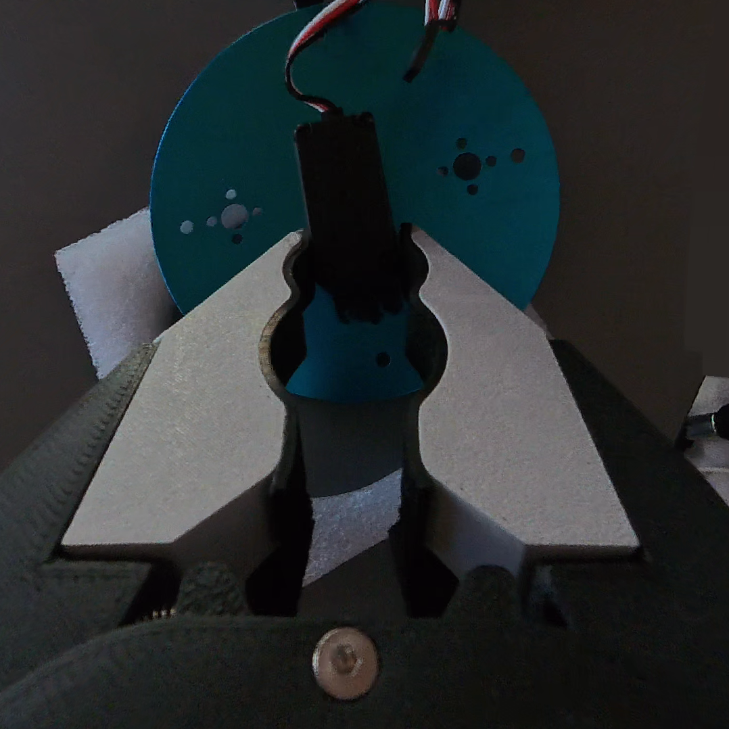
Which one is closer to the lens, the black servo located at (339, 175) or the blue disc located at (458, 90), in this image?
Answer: the black servo
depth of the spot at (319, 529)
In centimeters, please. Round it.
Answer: 16 centimeters
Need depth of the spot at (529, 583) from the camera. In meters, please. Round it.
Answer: 0.07 meters
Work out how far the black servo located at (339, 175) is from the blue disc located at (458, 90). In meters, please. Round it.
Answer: 0.06 meters
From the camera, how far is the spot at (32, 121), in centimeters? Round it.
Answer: 18 centimeters
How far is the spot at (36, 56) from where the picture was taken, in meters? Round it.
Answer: 0.19 meters
